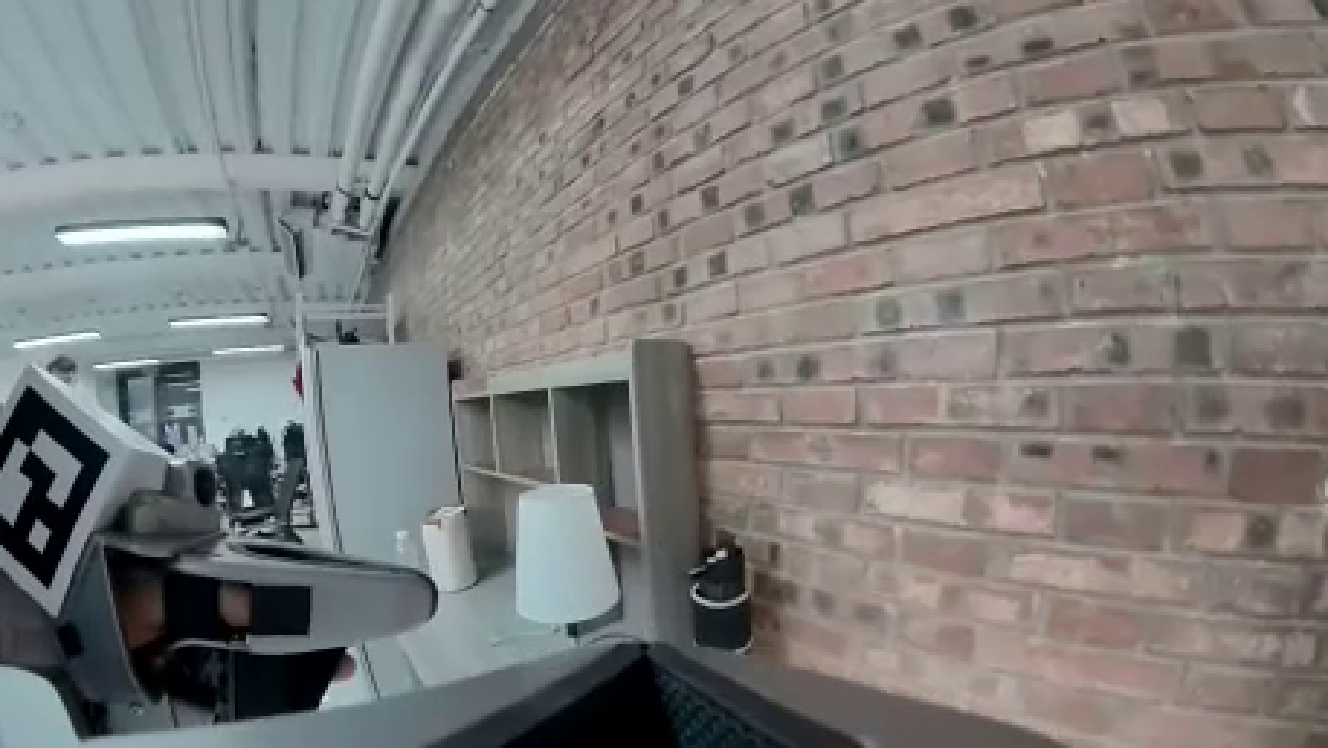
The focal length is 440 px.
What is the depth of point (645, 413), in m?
0.678
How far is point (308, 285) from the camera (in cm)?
349.4
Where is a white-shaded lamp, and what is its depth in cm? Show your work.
Position in the image: (563, 575)
Edge pixels: (568, 485), (568, 627)
Apparent size = 627 - 485 = 142 px
Real size: about 19.9 cm
Distance = focal length * real size / apparent size = 440 * 19.9 / 142 = 61.7 cm
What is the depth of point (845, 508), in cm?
56.2
